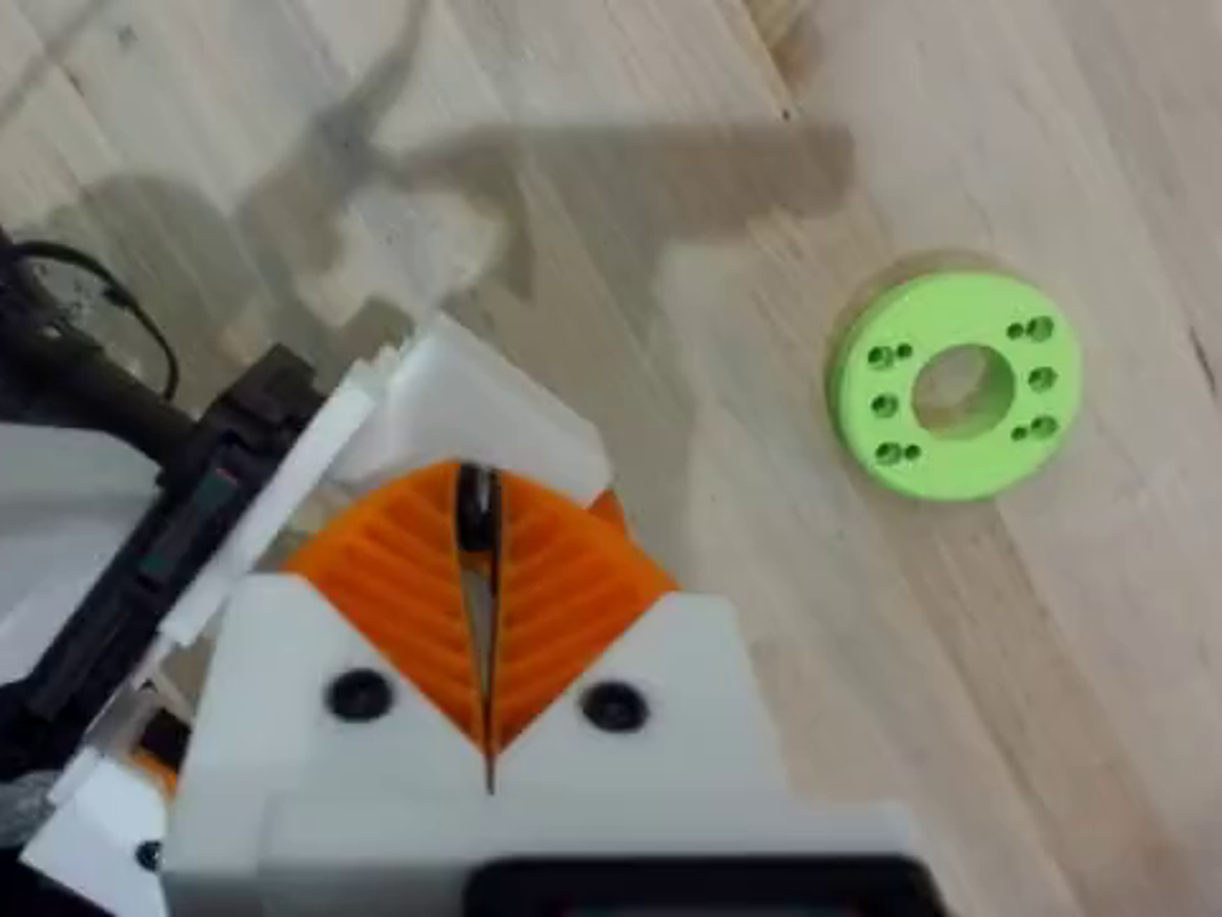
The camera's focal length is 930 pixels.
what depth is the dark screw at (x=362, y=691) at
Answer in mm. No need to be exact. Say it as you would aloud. one hundred thirty-eight millimetres
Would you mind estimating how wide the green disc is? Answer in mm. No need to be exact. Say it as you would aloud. ninety-one millimetres
